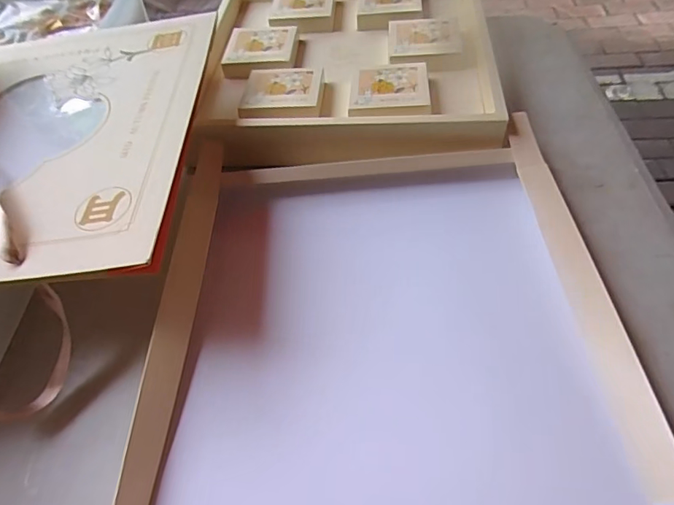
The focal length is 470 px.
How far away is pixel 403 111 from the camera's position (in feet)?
1.639

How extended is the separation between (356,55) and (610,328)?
43.2 centimetres

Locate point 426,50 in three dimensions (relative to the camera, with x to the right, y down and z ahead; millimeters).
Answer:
(106, -239, 560)

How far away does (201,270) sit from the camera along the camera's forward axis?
42.1cm

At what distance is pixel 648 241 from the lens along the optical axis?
423 millimetres

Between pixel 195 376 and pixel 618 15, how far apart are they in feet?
8.442

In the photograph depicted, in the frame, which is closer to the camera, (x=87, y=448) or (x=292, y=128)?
(x=87, y=448)

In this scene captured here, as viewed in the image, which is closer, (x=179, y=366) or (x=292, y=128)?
(x=179, y=366)

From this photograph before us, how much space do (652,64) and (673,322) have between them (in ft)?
6.639

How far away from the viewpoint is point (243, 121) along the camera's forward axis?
48.4 cm

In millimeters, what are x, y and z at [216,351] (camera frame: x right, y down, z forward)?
(-100, 82, 393)

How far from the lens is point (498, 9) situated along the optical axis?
2.306 metres

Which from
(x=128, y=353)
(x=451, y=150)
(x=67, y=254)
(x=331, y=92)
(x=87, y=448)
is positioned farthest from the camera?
(x=331, y=92)

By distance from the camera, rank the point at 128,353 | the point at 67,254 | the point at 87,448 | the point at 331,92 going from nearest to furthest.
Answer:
the point at 67,254, the point at 87,448, the point at 128,353, the point at 331,92

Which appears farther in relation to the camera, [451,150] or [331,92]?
[331,92]

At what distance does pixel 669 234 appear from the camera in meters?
0.428

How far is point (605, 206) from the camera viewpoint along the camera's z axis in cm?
45.1

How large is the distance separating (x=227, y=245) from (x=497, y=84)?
0.321 m

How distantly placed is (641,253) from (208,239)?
1.276ft

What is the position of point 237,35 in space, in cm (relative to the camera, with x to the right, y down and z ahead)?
(-12.9, -28.2, 61.3)

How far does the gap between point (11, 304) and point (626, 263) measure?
52.8cm

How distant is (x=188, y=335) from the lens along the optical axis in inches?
15.27

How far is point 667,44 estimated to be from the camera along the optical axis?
201.2cm
